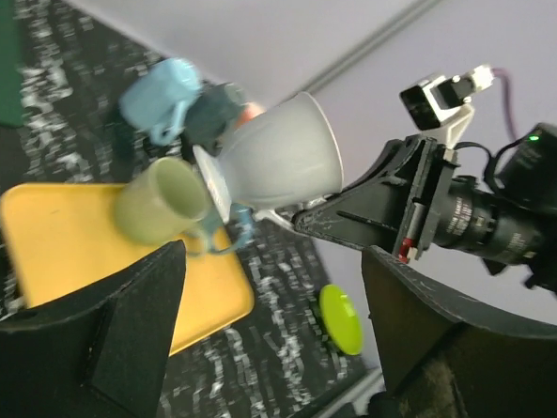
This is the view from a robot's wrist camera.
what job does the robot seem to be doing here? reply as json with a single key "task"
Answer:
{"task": "moving mugs around with a gripper"}
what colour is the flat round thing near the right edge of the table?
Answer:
it's bright lime green.
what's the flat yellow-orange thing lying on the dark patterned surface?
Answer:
a tray
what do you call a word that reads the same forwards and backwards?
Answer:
a palindrome
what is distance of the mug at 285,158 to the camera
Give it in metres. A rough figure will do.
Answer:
roughly 0.26 m
